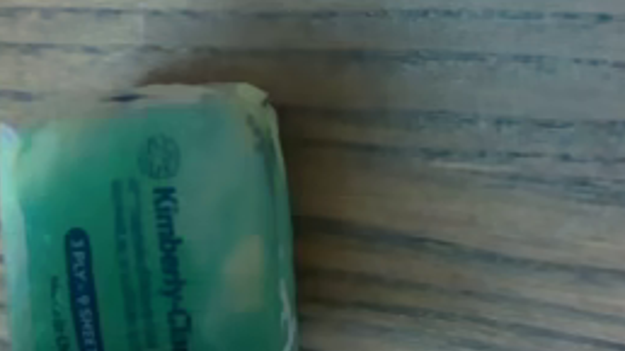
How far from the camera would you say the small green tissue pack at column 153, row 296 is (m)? 0.074 metres
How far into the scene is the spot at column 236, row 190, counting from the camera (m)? 0.075 metres
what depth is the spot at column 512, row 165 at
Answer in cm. 12.6 centimetres
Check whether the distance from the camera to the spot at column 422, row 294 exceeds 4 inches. Yes
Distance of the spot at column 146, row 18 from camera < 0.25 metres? Yes
